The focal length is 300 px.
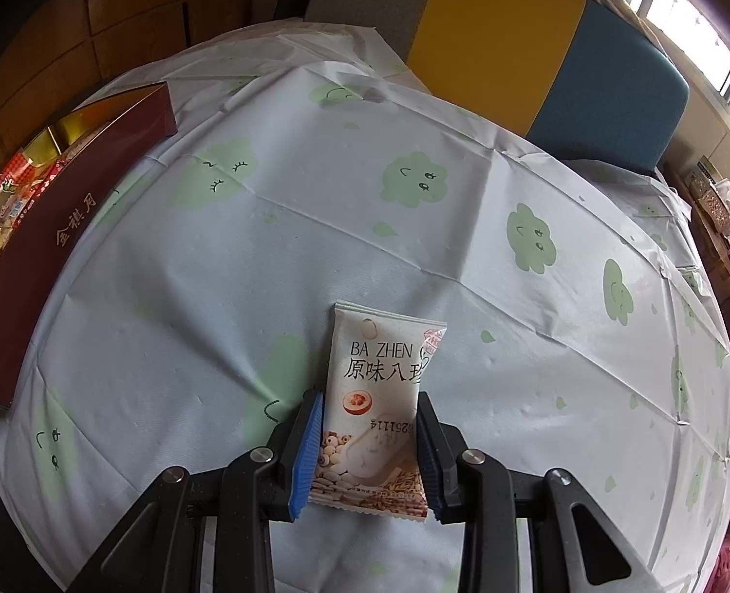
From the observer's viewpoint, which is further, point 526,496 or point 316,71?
point 316,71

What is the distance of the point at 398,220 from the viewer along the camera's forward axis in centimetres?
17.1

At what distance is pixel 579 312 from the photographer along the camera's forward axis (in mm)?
164

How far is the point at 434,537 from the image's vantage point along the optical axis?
0.093m

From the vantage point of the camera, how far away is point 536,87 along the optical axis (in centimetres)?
52.0

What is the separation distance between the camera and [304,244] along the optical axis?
0.153 metres

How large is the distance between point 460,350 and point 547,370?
57 millimetres

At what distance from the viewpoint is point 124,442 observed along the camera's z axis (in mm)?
89

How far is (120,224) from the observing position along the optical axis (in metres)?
0.139

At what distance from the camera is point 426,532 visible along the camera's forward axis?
94 millimetres

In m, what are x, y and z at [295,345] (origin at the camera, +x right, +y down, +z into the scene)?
(-0.030, 0.021, 0.126)

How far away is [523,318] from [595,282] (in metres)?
0.095

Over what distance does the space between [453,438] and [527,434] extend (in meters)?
0.070

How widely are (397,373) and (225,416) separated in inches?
2.87

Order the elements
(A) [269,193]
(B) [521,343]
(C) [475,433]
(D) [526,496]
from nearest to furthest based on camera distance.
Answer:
(D) [526,496] < (C) [475,433] < (B) [521,343] < (A) [269,193]

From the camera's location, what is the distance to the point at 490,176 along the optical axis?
21.1 centimetres

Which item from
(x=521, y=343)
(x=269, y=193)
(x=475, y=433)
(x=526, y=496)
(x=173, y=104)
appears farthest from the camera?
(x=173, y=104)

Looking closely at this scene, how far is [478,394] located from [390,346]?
2.03 inches

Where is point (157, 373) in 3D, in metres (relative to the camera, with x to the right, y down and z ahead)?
(-0.094, 0.033, 0.108)

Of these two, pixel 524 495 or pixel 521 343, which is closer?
pixel 524 495

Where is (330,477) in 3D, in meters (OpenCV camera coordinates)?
(-0.013, 0.067, 0.097)
